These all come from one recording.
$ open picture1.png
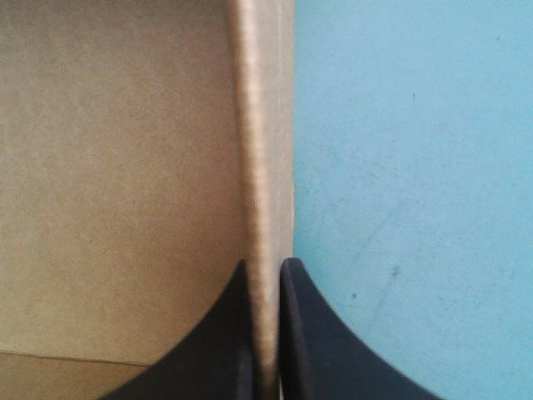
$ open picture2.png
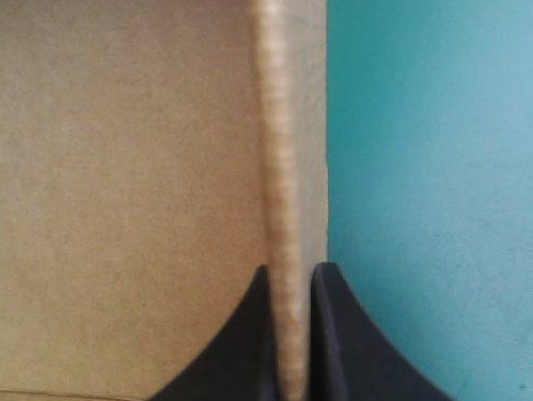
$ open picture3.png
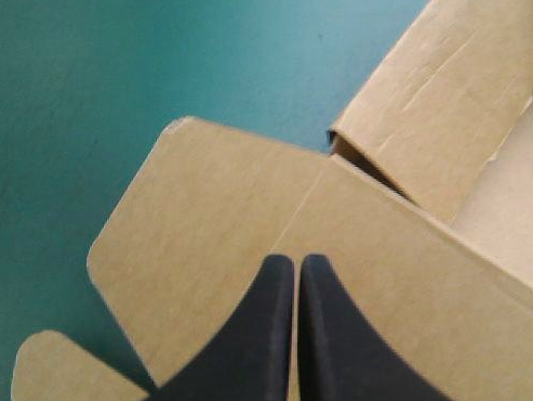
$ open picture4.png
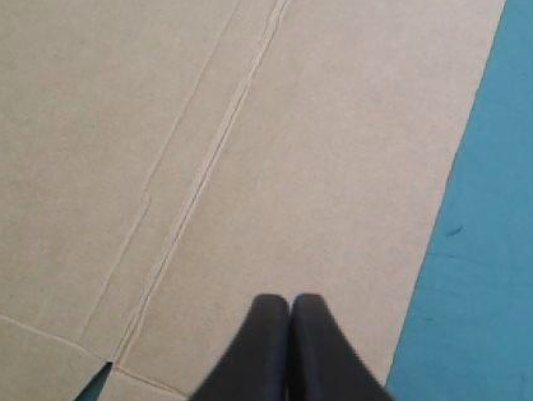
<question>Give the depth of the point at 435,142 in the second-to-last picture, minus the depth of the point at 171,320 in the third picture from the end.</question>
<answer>4.7 inches</answer>
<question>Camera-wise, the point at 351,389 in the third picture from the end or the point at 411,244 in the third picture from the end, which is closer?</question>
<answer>the point at 351,389 in the third picture from the end</answer>
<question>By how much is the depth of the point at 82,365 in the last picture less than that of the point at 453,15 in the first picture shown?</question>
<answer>4.2 inches</answer>
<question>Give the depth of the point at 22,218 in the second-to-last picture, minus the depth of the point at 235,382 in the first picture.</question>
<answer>13.7 inches</answer>
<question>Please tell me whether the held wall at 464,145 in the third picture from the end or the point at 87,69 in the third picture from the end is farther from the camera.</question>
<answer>the held wall at 464,145 in the third picture from the end</answer>
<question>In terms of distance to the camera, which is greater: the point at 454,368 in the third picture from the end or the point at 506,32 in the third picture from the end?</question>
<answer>the point at 506,32 in the third picture from the end</answer>
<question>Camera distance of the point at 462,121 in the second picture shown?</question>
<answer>17.0 inches</answer>
